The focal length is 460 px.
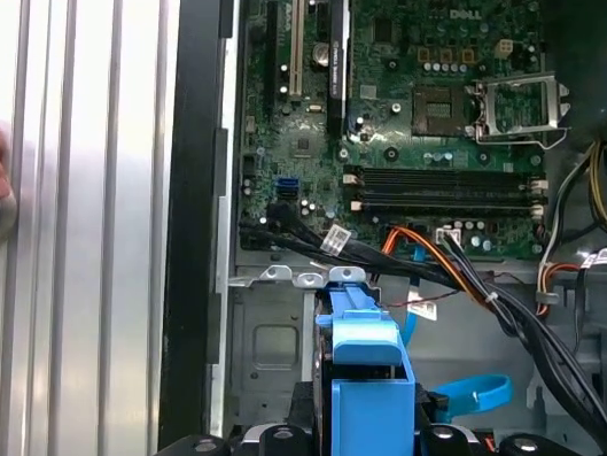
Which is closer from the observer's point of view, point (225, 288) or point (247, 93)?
point (225, 288)

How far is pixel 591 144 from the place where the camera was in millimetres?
351

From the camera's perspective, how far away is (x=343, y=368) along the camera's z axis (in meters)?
0.12

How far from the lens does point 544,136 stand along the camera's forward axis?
343 mm

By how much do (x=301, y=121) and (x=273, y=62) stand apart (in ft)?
0.17

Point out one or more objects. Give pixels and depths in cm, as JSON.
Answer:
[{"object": "grey bay floor", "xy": [264, 349], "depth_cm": 36.9}, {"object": "blue bracket", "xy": [367, 401], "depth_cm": 11.0}]

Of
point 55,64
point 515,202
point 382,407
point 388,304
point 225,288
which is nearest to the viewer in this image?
point 382,407

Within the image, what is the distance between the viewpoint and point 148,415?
0.37m

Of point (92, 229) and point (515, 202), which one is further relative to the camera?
point (92, 229)

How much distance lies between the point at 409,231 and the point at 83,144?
281 millimetres

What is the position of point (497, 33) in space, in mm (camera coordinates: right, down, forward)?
(160, -160, 366)

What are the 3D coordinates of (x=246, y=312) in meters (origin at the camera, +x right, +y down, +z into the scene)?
(-0.046, 0.069, 0.372)

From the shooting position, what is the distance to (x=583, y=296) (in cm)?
28.6

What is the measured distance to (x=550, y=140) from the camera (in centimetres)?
34.2

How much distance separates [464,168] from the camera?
14.22 inches

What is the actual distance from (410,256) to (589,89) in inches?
6.86

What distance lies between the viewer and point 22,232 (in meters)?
0.39

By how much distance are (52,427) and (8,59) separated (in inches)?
12.32
